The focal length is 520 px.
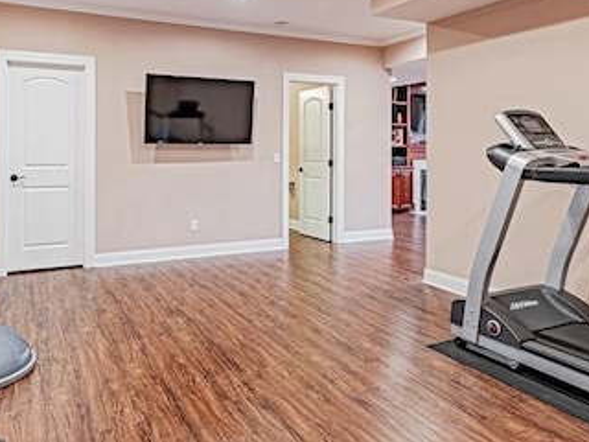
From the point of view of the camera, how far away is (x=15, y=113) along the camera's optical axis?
189 inches

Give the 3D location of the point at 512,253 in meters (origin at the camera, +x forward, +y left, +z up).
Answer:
(4.15, -1.63, -0.23)

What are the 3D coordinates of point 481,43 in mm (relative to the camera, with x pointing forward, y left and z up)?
(4292, -1496, 1456)

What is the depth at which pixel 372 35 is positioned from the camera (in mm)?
6590

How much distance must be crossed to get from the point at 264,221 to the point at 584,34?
3828mm

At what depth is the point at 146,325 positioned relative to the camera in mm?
3609

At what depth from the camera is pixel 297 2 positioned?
510cm

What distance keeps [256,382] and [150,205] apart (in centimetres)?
328

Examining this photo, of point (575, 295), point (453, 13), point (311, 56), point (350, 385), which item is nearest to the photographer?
point (350, 385)

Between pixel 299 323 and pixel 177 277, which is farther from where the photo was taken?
pixel 177 277

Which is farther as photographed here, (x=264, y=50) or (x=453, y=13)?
(x=264, y=50)

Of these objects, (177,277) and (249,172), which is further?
(249,172)

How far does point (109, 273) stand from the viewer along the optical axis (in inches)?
199

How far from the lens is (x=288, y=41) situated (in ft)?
20.7

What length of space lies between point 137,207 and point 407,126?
6.72m

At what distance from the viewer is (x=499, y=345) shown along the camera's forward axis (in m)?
3.07

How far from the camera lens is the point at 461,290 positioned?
180 inches

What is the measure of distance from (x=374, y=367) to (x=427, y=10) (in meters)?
2.93

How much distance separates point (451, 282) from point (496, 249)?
1548 millimetres

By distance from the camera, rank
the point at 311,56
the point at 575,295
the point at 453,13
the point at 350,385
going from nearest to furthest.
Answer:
the point at 350,385 → the point at 575,295 → the point at 453,13 → the point at 311,56

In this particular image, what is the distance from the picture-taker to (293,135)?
26.2 feet

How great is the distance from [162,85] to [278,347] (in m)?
3.31

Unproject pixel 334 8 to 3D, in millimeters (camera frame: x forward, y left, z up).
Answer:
(5318, -392, 2222)
